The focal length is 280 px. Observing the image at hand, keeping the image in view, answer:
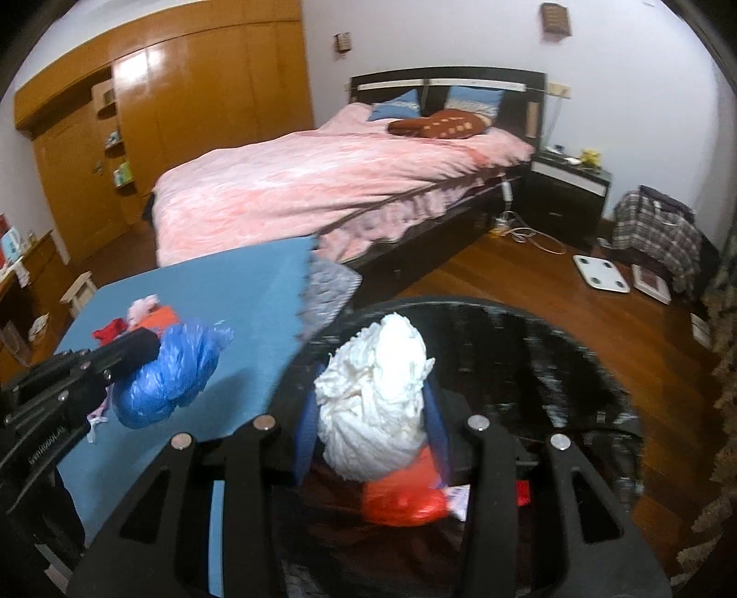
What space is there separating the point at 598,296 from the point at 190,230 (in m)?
1.585

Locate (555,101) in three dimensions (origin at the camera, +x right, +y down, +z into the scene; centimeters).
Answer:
(118.8, -129.2, 116.3)

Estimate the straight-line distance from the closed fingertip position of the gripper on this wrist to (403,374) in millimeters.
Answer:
39

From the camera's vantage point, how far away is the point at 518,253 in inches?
51.54

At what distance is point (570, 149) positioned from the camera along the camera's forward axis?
4.188 feet

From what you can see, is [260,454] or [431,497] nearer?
[260,454]

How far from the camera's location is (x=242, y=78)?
7.052 feet

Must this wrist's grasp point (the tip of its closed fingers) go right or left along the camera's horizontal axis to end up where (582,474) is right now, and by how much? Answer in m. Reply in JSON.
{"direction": "right", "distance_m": 0.055}

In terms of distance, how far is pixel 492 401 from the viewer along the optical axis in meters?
0.329

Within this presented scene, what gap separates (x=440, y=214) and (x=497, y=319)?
34.05 inches

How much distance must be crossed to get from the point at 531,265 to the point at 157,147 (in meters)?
3.387

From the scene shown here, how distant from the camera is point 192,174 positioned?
3.692 feet

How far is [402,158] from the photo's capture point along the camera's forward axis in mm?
915

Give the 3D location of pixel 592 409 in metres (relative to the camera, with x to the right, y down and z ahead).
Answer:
(0.231, 0.112, 0.211)

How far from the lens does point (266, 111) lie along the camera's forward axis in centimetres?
257.8

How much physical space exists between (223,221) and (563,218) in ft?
5.428

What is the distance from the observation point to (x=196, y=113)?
205.6cm

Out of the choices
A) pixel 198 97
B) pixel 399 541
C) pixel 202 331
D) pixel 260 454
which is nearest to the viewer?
pixel 260 454

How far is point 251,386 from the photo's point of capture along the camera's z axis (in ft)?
0.869

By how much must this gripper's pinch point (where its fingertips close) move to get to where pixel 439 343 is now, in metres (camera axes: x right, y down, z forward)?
(0.083, 0.014, 0.208)

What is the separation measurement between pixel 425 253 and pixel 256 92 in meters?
2.945

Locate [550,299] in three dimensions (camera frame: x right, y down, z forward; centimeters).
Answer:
(77.5, -1.3, 103.9)

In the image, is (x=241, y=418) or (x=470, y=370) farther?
(x=470, y=370)

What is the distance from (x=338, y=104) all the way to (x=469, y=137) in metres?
2.059

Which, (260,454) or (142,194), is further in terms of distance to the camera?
(142,194)

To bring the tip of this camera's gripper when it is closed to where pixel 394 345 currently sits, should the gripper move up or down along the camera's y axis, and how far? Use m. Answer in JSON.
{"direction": "up", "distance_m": 0.021}

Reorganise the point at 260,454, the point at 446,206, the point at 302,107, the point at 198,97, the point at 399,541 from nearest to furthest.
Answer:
1. the point at 260,454
2. the point at 399,541
3. the point at 446,206
4. the point at 198,97
5. the point at 302,107
